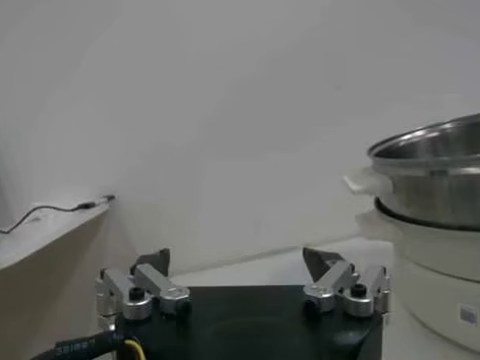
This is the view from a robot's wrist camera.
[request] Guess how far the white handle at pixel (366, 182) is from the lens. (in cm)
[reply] 40.8
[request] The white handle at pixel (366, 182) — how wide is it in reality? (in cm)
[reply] 5.6
